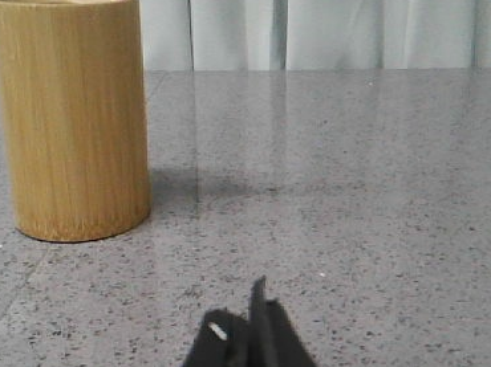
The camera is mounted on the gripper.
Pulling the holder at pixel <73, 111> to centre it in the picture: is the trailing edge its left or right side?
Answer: Left
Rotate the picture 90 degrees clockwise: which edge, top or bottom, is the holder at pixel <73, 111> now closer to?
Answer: Top
